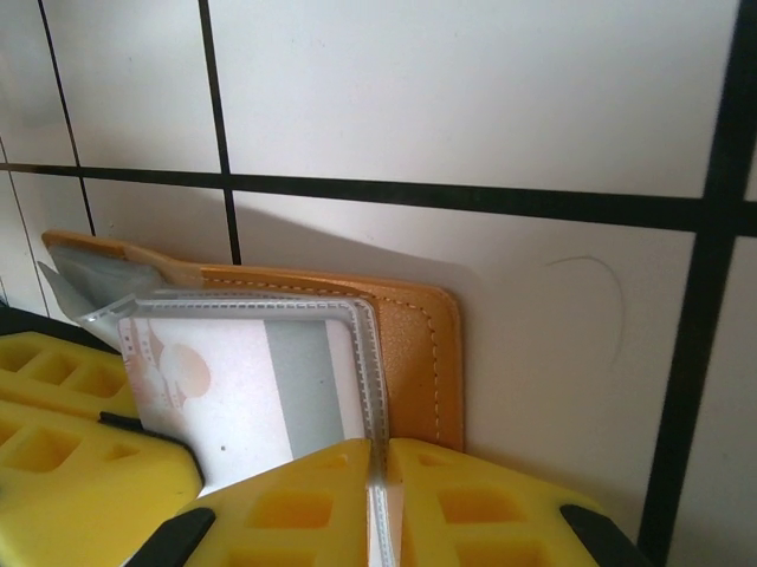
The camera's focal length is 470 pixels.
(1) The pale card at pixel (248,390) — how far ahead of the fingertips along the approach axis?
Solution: The pale card at pixel (248,390) is 0.010 m ahead.
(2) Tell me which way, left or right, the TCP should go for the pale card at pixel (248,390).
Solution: Left, that's it.
